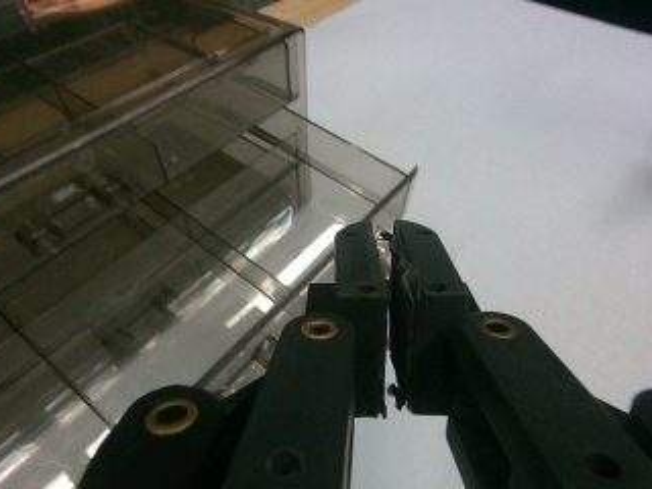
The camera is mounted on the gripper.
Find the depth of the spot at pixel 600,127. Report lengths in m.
Roughly 0.320 m from the viewpoint.
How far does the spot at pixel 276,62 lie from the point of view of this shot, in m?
0.187 m or so.
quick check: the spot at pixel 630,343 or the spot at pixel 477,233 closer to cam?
It's the spot at pixel 630,343.
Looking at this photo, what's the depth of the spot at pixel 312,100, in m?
Approximately 0.343 m.
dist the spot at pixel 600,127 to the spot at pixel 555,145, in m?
It's about 0.047 m.
